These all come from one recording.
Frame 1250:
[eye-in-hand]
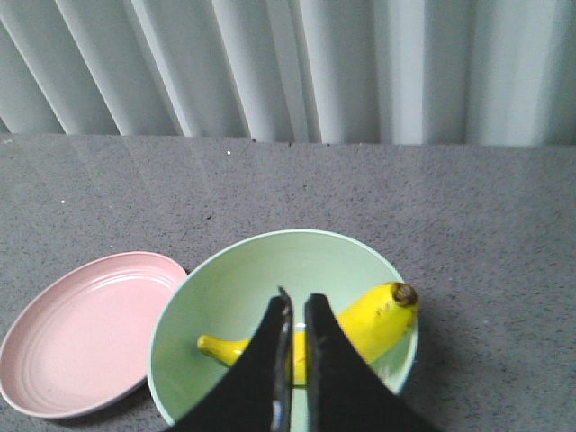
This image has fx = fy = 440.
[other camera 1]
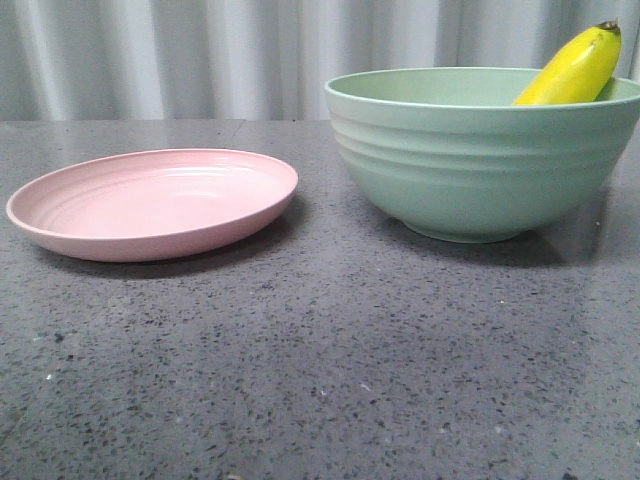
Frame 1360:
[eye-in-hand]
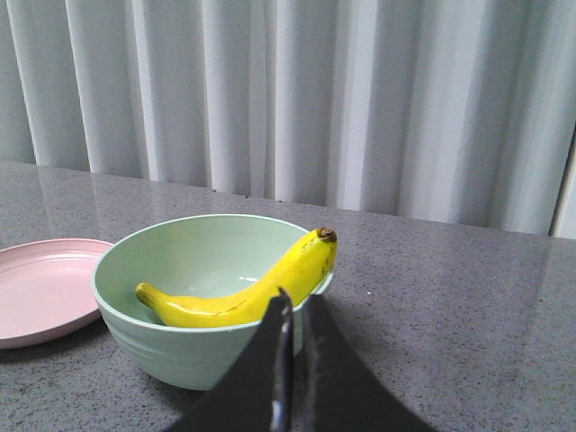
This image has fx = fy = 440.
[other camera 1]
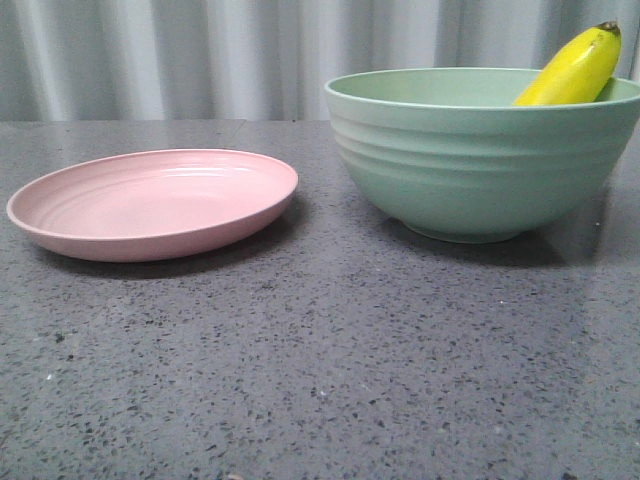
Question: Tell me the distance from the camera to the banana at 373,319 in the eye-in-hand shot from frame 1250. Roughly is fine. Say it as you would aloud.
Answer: two hundred ninety-seven millimetres

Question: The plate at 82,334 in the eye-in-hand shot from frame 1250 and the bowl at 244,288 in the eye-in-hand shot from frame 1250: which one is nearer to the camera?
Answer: the bowl

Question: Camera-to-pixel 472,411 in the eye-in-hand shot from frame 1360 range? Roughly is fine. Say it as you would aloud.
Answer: three hundred fifty-two millimetres

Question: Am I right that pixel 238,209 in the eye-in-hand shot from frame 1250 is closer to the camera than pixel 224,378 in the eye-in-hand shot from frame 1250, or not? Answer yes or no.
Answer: no

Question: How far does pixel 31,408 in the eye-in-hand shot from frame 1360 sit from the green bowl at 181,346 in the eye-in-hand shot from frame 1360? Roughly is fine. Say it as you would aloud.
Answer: one hundred fifty-six millimetres

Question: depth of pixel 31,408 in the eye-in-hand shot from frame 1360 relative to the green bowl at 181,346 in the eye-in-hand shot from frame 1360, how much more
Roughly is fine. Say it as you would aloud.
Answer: fifty-six millimetres

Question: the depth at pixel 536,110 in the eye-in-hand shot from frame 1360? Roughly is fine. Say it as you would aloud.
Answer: six hundred thirty-eight millimetres

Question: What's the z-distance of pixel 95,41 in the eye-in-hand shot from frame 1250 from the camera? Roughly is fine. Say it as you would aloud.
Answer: seven hundred forty-seven millimetres

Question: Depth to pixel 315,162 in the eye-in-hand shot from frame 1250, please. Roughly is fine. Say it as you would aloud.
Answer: six hundred sixty-three millimetres

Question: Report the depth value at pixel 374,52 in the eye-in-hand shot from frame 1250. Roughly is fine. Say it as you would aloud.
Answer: six hundred fifteen millimetres

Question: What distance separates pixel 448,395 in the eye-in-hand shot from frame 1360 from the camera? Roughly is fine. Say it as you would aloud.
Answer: three hundred sixty-eight millimetres

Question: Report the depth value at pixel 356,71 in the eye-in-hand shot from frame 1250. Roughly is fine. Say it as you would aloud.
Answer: six hundred thirty-three millimetres

